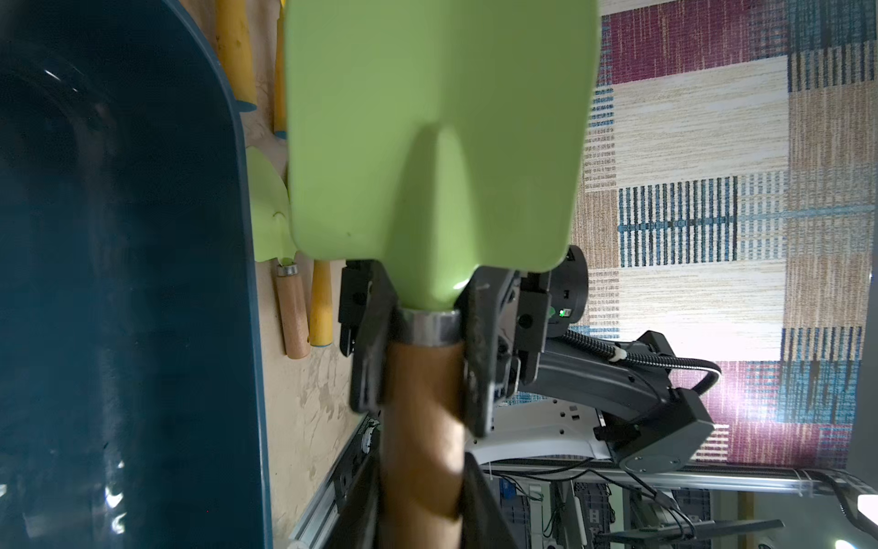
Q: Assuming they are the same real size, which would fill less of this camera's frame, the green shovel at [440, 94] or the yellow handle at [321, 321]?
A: the yellow handle
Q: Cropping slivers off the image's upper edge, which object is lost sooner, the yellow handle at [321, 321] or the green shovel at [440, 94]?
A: the green shovel
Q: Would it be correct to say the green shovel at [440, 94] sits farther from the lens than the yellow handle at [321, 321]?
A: no
